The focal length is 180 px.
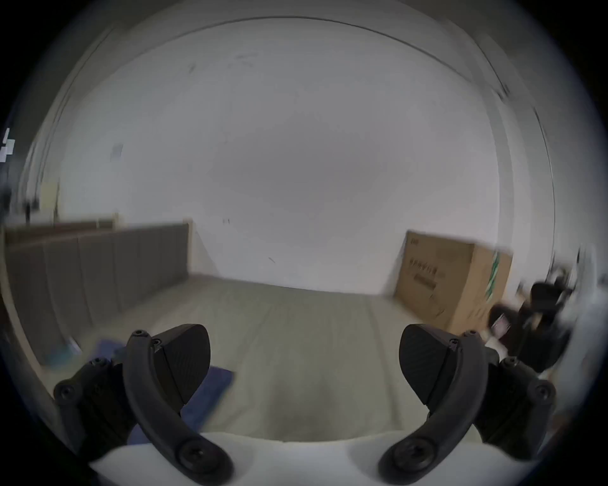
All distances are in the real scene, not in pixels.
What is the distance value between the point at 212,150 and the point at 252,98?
0.473 metres

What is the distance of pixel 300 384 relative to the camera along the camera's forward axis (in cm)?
41.1

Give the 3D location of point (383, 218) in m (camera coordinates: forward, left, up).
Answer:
(1.158, -0.544, 0.175)

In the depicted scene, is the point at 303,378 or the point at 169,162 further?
the point at 169,162

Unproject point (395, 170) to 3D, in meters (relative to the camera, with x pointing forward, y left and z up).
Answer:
(1.110, -0.653, 0.522)

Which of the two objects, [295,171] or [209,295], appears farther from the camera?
[295,171]

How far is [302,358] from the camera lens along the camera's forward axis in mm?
524

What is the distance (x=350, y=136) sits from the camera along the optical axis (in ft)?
3.481

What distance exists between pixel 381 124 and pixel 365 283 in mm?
1174

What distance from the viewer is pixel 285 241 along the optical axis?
1.138m

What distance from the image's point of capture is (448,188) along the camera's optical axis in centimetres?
113.9

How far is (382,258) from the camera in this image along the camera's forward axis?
1196 millimetres

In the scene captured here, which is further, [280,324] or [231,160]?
[231,160]

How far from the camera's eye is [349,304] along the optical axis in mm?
1024

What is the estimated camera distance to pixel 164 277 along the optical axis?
0.779 metres

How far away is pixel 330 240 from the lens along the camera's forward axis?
45.52 inches

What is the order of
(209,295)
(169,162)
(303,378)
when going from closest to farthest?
(303,378) < (209,295) < (169,162)

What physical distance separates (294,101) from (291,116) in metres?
0.134

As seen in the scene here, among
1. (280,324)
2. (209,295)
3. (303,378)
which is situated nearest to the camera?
(303,378)

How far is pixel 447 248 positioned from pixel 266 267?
3.583 feet

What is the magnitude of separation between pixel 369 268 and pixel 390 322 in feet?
1.476

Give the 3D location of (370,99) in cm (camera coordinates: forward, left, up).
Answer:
(101.4, -49.7, 109.6)

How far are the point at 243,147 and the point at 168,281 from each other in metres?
0.950
